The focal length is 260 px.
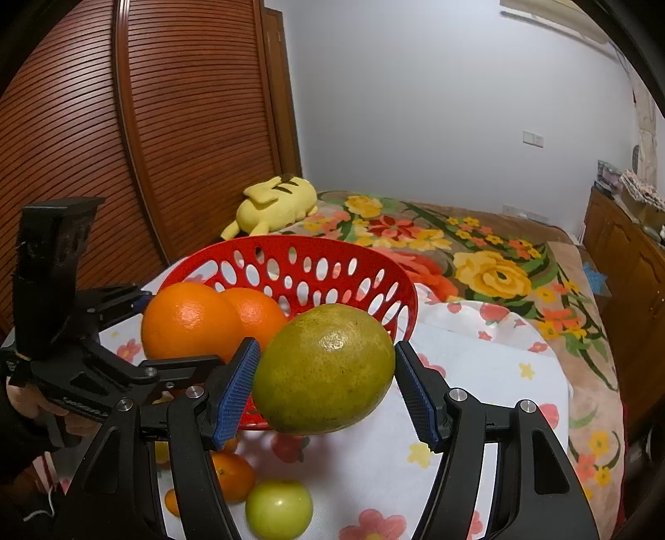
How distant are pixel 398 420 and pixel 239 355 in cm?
18.0

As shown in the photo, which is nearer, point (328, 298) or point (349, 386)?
point (349, 386)

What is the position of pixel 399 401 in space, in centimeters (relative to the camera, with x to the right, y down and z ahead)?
(7.2, 12.2, 22.0)

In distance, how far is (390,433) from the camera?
7.64 inches

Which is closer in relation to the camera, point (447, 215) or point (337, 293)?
point (337, 293)

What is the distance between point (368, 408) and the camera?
9.7 cm

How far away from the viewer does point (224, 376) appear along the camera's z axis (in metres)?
0.083

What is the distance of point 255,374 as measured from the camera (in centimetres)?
10.4

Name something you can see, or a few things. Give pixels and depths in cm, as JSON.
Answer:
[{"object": "matte yellow-green citrus", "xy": [324, 370], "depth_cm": 9.1}]

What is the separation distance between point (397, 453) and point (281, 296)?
229 millimetres

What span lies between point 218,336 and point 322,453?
0.451 ft

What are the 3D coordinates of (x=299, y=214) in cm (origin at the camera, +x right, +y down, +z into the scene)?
(-11.4, -26.6, 111.0)

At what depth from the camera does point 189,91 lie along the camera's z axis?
658mm

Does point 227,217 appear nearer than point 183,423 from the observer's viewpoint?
No

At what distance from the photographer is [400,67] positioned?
135.2 cm

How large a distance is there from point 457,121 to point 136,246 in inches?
79.57

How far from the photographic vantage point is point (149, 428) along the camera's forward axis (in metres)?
0.057

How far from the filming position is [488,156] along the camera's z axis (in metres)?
1.445
